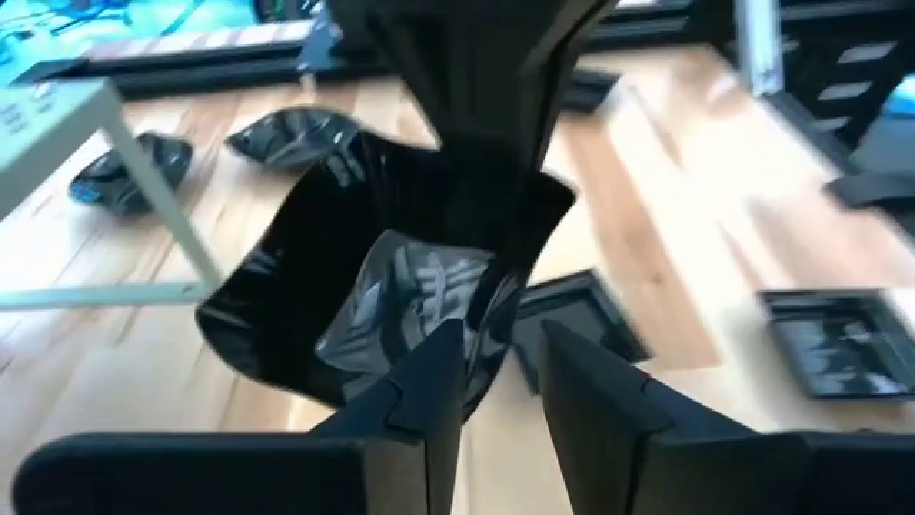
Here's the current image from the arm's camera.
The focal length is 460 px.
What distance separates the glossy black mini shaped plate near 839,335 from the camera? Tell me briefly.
23.1cm, roughly.
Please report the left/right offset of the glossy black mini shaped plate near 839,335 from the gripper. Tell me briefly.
18.1cm to the right.
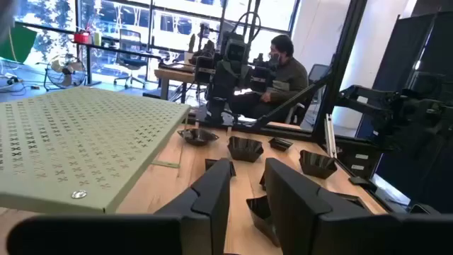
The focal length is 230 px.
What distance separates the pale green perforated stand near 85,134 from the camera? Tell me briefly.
24.7cm, roughly.
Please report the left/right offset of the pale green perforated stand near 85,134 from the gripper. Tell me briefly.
16.5cm to the left.
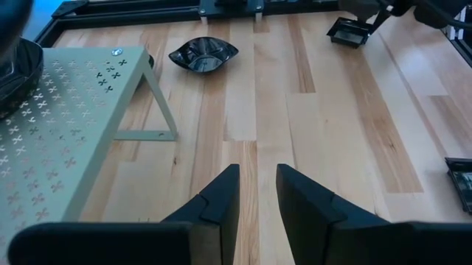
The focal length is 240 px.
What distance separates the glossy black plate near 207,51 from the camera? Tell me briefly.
38.7cm, roughly.
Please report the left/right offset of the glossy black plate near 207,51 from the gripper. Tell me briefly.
6.0cm to the left.
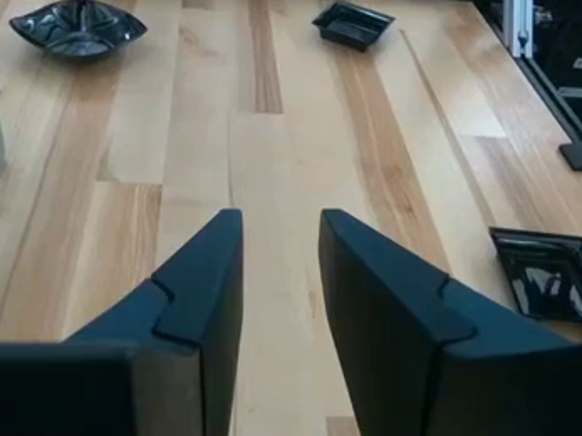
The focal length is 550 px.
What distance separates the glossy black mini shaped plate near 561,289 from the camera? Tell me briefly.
31.3cm, roughly.
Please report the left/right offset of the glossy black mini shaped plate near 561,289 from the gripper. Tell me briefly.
17.9cm to the right.
